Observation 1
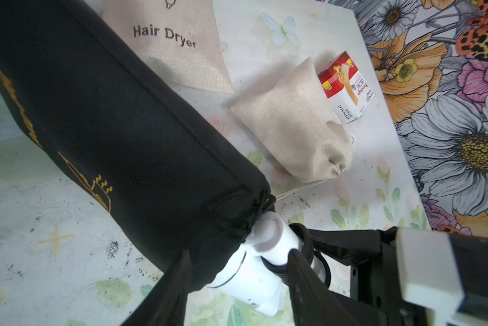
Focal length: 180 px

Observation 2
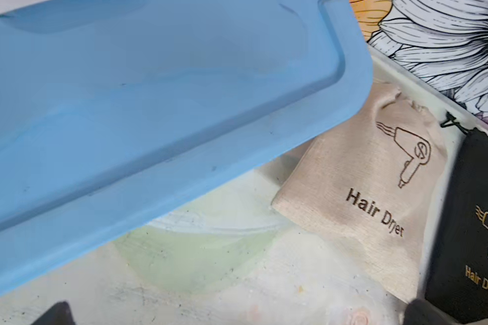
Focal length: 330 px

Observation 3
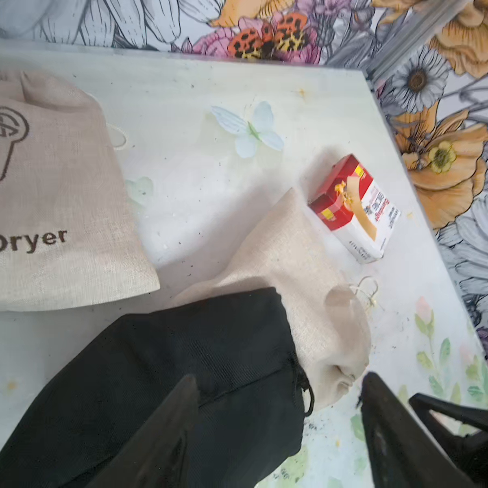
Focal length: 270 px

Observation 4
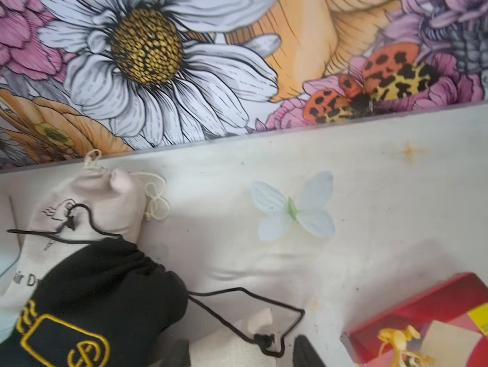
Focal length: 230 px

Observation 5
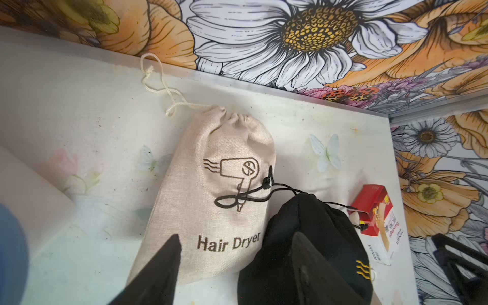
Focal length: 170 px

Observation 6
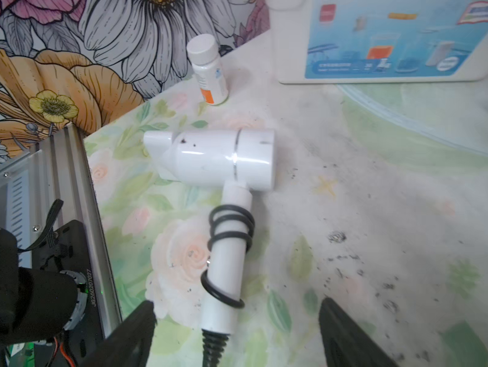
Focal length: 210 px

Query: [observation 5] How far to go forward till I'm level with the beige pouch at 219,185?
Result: The approach-axis offset between the TCP and the beige pouch at 219,185 is 9.6 centimetres.
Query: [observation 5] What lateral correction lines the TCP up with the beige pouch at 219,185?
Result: With respect to the gripper tips, the lateral displacement of the beige pouch at 219,185 is 2.3 centimetres left.
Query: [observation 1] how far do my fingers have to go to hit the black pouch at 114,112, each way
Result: The displacement from the fingertips to the black pouch at 114,112 in the end-effector frame is 9.3 centimetres left, 5.5 centimetres up and 7.1 centimetres forward.
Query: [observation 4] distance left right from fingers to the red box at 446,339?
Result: To be in line with the red box at 446,339, the fingertips should slide 14.5 centimetres right.
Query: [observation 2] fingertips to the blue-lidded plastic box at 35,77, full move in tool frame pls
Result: Relative to the jaws and in their own frame, the blue-lidded plastic box at 35,77 is 9.7 centimetres left, 3.9 centimetres up and 8.8 centimetres forward.
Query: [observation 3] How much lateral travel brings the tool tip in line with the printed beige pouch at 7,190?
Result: Seen from the wrist camera, the printed beige pouch at 7,190 is offset from the fingertips by 19.9 centimetres left.
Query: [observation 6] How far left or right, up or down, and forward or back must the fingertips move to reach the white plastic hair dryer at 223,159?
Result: The TCP reaches the white plastic hair dryer at 223,159 after a tool-frame translation of 1.3 centimetres left, 2.1 centimetres up and 14.1 centimetres forward.
